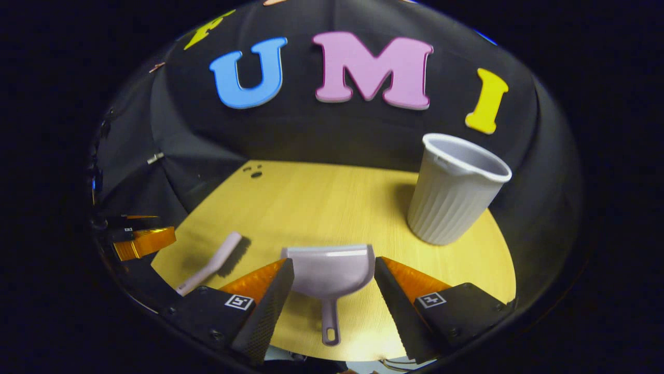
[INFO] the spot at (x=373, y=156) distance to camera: 55.0 centimeters.
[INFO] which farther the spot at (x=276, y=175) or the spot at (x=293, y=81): The spot at (x=276, y=175).
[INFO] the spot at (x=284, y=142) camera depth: 55.7 centimeters.
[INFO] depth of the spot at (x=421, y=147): 49.0 centimeters.
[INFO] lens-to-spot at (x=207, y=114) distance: 45.3 centimeters.
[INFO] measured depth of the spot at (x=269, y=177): 51.7 centimeters.
